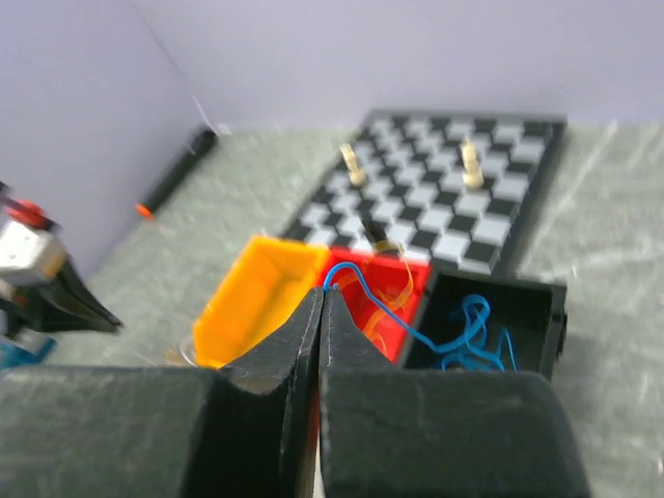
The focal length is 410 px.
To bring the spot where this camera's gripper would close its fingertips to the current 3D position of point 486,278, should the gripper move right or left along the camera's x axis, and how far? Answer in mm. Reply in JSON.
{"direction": "right", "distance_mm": 141}

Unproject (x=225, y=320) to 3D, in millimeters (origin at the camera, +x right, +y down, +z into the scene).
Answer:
(-139, 89, 496)

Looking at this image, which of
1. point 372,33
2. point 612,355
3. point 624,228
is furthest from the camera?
point 372,33

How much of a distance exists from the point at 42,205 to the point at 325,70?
1.804 feet

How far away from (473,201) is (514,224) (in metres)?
0.062

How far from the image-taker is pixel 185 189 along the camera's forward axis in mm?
835

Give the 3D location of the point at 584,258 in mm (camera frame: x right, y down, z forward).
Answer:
(265, 13, 437)

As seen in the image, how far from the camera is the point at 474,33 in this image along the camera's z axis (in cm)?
54.5

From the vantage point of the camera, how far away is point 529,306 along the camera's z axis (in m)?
0.378

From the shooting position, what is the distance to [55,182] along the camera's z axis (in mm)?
722

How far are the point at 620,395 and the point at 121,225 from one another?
0.860 metres

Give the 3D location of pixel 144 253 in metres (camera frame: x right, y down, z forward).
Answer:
(-0.355, 0.013, 0.740)

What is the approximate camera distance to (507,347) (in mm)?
398

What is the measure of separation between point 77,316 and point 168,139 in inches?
21.94

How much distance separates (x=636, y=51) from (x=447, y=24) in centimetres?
22.8

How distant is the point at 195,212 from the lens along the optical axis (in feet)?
2.519

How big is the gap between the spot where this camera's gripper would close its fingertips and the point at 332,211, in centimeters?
45.3

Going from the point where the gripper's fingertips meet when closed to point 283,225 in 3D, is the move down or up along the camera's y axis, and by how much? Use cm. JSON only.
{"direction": "up", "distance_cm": 5.2}

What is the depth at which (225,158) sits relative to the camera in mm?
859

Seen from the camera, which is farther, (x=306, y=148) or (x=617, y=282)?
(x=306, y=148)

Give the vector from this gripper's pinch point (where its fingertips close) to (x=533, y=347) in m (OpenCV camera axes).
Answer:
(0.192, 0.078, 0.240)

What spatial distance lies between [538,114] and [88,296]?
63.5cm

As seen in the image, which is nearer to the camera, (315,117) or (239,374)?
(239,374)

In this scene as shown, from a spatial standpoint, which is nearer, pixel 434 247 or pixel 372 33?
pixel 434 247

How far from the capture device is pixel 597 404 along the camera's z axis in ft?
1.146

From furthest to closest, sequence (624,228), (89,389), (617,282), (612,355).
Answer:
(624,228) → (617,282) → (612,355) → (89,389)

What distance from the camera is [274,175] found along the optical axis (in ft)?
2.464
